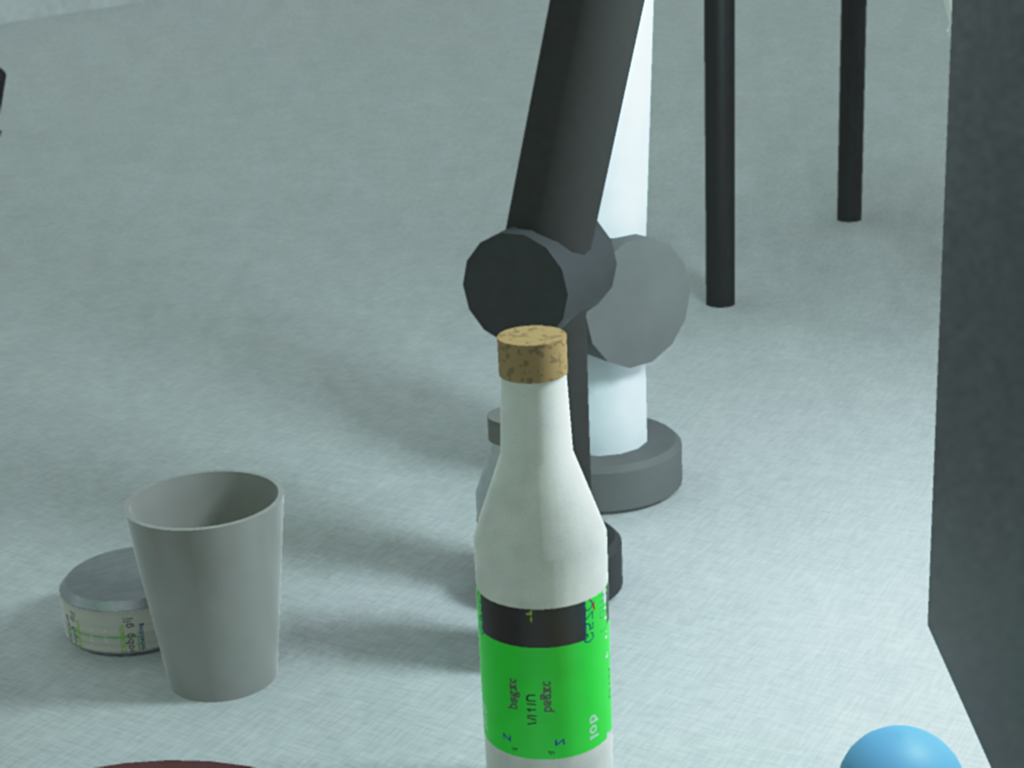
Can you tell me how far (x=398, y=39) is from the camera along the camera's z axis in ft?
12.51

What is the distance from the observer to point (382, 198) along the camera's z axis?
6.964 feet

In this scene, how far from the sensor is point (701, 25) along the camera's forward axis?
12.508 ft

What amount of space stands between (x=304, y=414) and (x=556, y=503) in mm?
645

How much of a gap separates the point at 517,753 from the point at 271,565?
0.652ft

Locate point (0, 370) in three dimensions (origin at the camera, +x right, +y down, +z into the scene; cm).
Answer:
(-46.0, -1.2, 148.2)

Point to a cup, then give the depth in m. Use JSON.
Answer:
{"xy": [212, 578], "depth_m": 0.856}

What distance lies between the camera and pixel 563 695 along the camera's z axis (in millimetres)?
734

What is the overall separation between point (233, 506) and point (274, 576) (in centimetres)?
6.0

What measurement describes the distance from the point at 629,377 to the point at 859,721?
33.4cm

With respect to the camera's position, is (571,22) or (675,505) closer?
(571,22)

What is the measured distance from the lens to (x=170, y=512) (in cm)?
91.5

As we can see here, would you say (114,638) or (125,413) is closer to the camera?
(114,638)

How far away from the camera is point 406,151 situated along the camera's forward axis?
2435 mm

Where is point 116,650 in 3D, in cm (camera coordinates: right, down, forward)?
(-22.5, 15.2, 93.8)

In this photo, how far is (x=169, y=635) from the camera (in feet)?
2.88

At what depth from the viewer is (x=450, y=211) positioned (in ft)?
6.66

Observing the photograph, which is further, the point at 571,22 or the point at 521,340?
the point at 571,22
